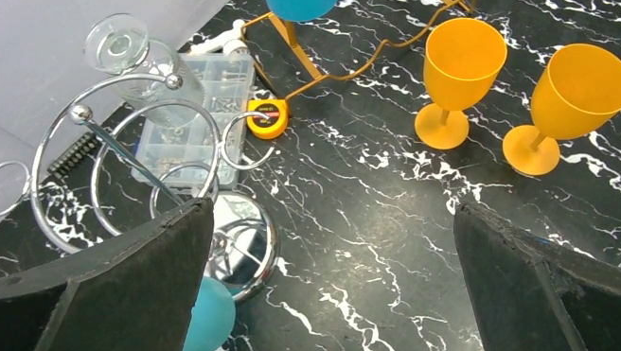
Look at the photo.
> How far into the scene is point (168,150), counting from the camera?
Approximately 21.8 inches.
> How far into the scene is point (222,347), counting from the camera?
Approximately 19.4 inches.
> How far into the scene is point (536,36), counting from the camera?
Approximately 23.7 inches.
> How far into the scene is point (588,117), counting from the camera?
Approximately 14.8 inches.
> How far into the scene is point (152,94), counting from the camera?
Approximately 14.8 inches.
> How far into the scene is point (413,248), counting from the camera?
Approximately 19.9 inches.
